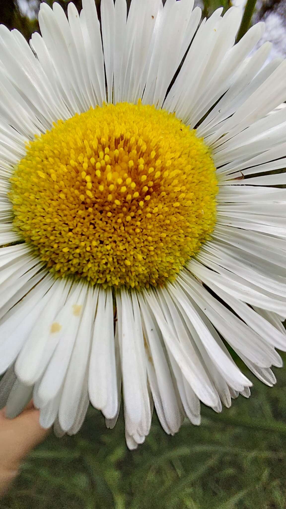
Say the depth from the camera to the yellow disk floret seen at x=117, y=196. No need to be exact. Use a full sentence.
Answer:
From the lens, the yellow disk floret seen at x=117, y=196 is about 0.03 meters away.
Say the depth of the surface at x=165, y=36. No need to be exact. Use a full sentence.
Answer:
From the lens, the surface at x=165, y=36 is about 0.03 meters away.
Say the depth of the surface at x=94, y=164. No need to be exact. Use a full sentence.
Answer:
From the lens, the surface at x=94, y=164 is about 0.03 meters away.
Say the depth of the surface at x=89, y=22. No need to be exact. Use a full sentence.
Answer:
From the lens, the surface at x=89, y=22 is about 0.03 meters away.
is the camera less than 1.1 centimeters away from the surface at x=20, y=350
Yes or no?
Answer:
No
